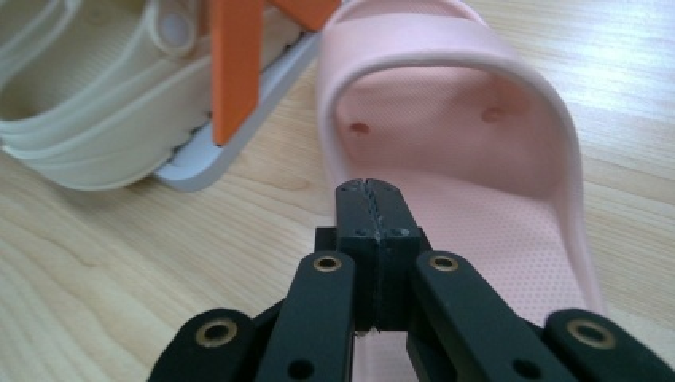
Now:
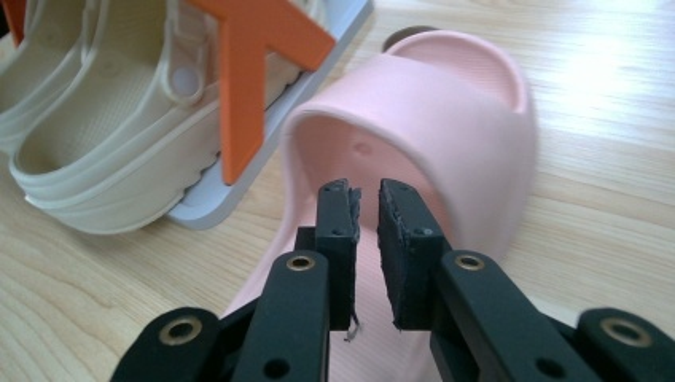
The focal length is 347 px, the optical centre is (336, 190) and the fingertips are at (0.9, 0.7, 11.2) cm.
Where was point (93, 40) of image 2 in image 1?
out of view
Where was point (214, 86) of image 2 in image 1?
[206, 39]
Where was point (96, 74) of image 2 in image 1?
[83, 20]
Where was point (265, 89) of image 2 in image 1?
[261, 47]
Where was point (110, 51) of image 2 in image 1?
out of view
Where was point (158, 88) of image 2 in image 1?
[145, 35]
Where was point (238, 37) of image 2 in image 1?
out of view
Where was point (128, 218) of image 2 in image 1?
[111, 175]
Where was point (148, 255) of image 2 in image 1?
[133, 215]
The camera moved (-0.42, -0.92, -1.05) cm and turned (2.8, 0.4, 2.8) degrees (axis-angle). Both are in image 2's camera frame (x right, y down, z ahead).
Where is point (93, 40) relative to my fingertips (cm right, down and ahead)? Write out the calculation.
Match in image 1: out of view, so can't triangulate
Depth ≈ 21.8 cm
Right of the camera ≈ -15.5 cm
Down from the camera ≈ -9.5 cm
Offset = (right, down, depth) − fingertips = (-15.5, -9.5, 21.8) − (0.9, 0.7, 11.2) = (-16.4, -10.2, 10.6) cm
Between the fingers? no
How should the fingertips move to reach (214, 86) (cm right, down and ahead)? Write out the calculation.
Match in image 1: (206, 39)
Lens distortion: small
Without the rotation = (206, 39) rotated by (-2.8, -0.4, -2.8) degrees = (199, 65)
Parallax in y = 65 − 86 = -21 px
Pixels from centre = 65 − 190 = -125 px
Depth = (focal length × move down − pixels from centre × move ahead) / parallax = (347 × (-0.92) − (-125) × (-1.05)) / (-21) = (-319.24 − 131.25) / (-21) = -450.49 / (-21) = 21.5 cm
Right of the camera = (x − centre x) × depth / focal length = (214 − 336) × 21.5 / 347 = -7.6 cm
Down from the camera = (y − centre y) × depth / focal length = (86 − 190) × 21.5 / 347 = -6.4 cm
Offset = (right, down, depth) − fingertips = (-7.6, -6.4, 21.5) − (0.9, 0.7, 11.2) = (-8.5, -7.1, 10.3) cm
Between the fingers? no
